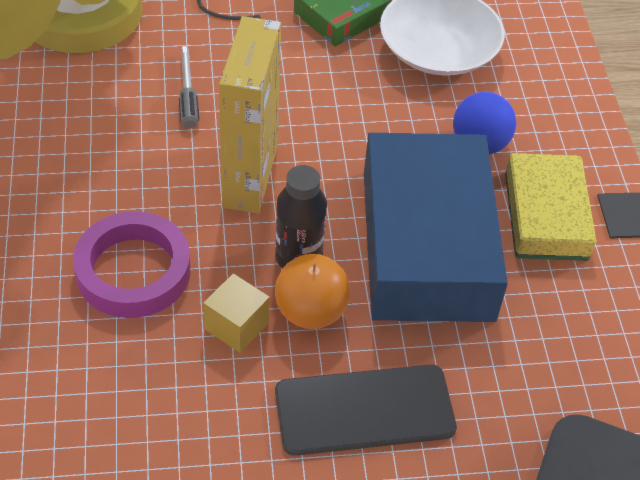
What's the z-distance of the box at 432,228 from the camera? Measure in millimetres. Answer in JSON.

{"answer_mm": 1070}

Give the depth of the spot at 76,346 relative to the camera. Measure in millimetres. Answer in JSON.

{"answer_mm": 1045}

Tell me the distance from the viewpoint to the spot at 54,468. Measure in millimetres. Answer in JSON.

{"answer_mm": 970}

